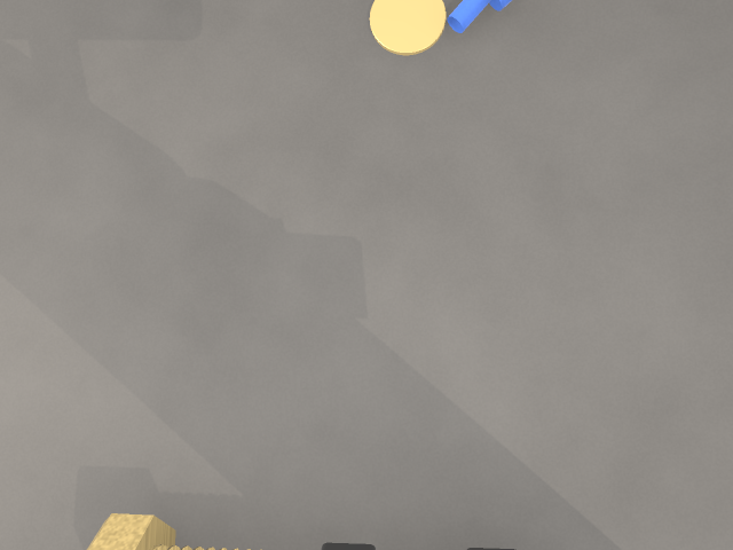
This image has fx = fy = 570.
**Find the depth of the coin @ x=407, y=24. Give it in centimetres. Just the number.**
18.2

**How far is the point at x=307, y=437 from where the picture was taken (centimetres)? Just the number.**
17.2

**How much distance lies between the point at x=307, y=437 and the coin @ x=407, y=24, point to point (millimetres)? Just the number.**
134

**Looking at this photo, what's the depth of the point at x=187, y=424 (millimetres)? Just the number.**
176

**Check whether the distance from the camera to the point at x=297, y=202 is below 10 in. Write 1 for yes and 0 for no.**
1

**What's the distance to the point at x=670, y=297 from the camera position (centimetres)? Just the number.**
16.7

